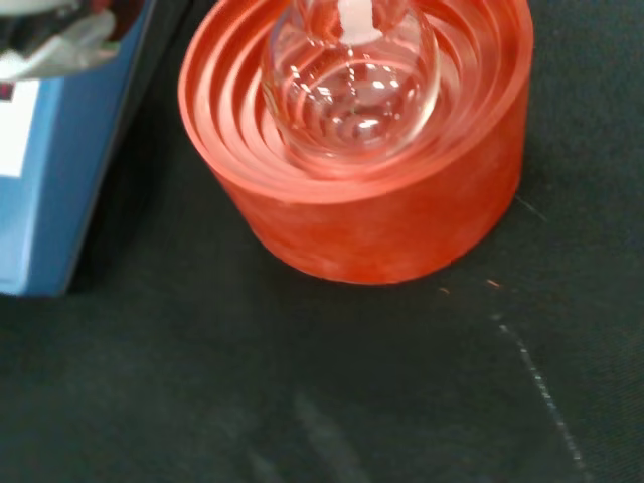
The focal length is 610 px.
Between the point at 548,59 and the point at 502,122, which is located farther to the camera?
the point at 548,59

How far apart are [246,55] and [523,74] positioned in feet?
0.265

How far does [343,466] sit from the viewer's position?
0.160 m

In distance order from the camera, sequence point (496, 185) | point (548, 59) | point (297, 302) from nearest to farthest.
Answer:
point (496, 185), point (297, 302), point (548, 59)

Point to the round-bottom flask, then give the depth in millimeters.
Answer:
[349,86], 163 millimeters

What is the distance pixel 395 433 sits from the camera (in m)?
0.161

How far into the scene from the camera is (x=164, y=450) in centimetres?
17.3

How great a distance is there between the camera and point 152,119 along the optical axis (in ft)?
0.772

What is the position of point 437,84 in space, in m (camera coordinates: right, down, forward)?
(0.031, -0.043, 0.168)

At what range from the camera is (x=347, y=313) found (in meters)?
0.180

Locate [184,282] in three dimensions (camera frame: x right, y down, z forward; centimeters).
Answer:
(-4.5, 1.3, 19.8)

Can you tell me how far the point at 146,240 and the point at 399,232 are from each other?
0.312 feet

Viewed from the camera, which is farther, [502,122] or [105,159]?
[105,159]

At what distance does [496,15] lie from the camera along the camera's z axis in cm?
16.1

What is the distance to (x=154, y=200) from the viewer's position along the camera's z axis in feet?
0.712

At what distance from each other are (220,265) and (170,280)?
0.017m

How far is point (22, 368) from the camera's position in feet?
0.644

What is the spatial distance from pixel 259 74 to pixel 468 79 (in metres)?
0.061
